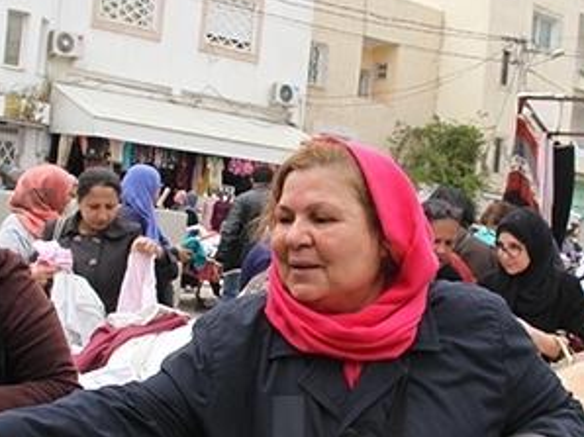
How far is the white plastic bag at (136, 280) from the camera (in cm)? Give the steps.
Edge pixels: (147, 253), (136, 316)
Actual size ≈ 34.4 cm
Size in the image = sqrt((147 - 136)^2 + (316 - 253)^2) = 64 px
Focal length ≈ 1000 px
Distance = focal length * actual size / size in the image = 1000 * 34.4 / 64 = 537.5 cm
